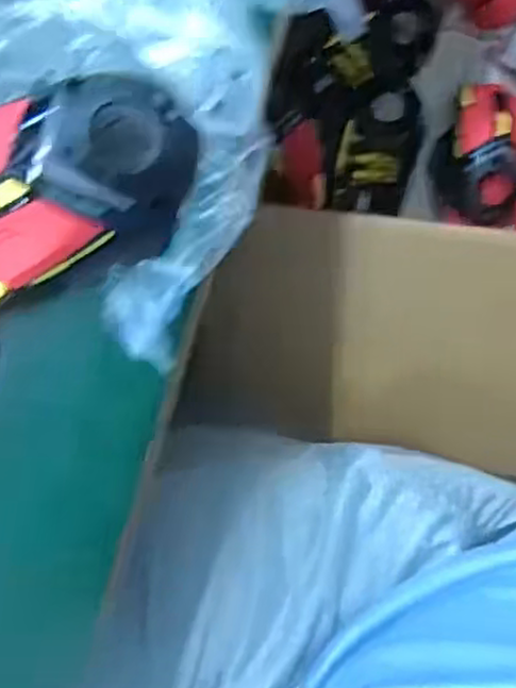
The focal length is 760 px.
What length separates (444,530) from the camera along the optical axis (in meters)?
0.413

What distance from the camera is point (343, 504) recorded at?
41.5 centimetres

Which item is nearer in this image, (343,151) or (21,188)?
(21,188)

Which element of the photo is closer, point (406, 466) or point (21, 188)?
point (21, 188)

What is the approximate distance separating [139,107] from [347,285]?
0.693 ft

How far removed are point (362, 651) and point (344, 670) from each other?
0.042ft

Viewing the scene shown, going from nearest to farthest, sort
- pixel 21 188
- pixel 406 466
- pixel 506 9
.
pixel 21 188 → pixel 406 466 → pixel 506 9

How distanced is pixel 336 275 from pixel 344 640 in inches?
7.75

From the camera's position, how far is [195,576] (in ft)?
1.331

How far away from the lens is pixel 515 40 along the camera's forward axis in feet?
1.923

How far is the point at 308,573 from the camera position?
40.3cm

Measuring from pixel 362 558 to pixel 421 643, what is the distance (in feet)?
0.159

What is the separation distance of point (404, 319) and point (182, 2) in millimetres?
246

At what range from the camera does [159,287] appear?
0.287 metres

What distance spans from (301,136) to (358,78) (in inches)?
3.45

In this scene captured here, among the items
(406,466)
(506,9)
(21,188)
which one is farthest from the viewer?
(506,9)

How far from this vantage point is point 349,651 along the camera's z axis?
39.7 cm

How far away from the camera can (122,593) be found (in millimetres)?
394

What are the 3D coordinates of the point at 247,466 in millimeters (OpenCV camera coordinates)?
(-6, 68, 441)

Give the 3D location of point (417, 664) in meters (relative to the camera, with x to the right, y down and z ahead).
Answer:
(0.079, 0.155, 0.389)

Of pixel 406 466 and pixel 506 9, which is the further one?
pixel 506 9

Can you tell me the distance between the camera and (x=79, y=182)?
0.856ft

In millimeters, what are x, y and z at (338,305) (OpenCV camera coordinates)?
(49, -25, 457)
